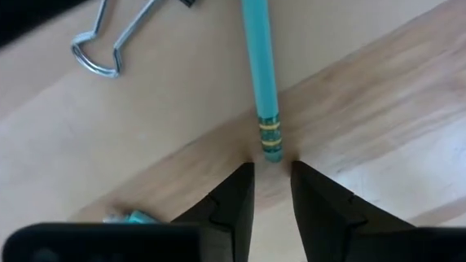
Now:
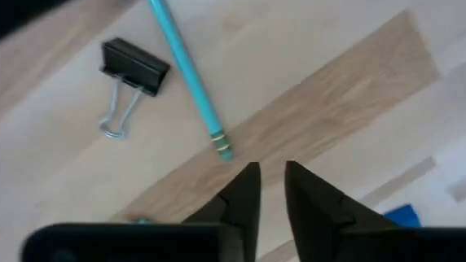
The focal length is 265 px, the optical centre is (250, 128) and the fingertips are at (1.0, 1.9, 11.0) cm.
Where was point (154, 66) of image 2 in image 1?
out of view
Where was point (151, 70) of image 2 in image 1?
out of view
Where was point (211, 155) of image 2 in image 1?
[250, 126]
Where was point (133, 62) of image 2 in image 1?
out of view
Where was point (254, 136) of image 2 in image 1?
[331, 98]
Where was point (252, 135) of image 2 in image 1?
[327, 96]
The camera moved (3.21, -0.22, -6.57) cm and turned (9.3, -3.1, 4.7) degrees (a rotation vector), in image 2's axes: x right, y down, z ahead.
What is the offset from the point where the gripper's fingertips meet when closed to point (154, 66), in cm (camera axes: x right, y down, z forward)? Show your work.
Match in image 1: out of view, so can't triangulate
Depth by eye ~ 14.2 cm
Right of the camera = (x - centre x) * depth / focal length = (154 - 250) * 14.2 / 265 = -5.1 cm
Down from the camera = (y - centre y) * depth / focal length = (66 - 128) * 14.2 / 265 = -3.3 cm
Offset = (right, down, depth) - fingertips = (-5.1, -3.3, 14.2) - (1.0, 1.9, 11.0) = (-6.1, -5.2, 3.2) cm
Would closing now pinch that exact spot? no
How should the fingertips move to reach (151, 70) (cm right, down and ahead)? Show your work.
Match in image 1: out of view, so can't triangulate
Depth by eye ~ 14.1 cm
Right of the camera = (x - centre x) * depth / focal length = (151 - 250) * 14.1 / 265 = -5.3 cm
Down from the camera = (y - centre y) * depth / focal length = (70 - 128) * 14.1 / 265 = -3.1 cm
Offset = (right, down, depth) - fingertips = (-5.3, -3.1, 14.1) - (1.0, 1.9, 11.0) = (-6.3, -5.0, 3.1) cm
Would closing now pinch that exact spot? no
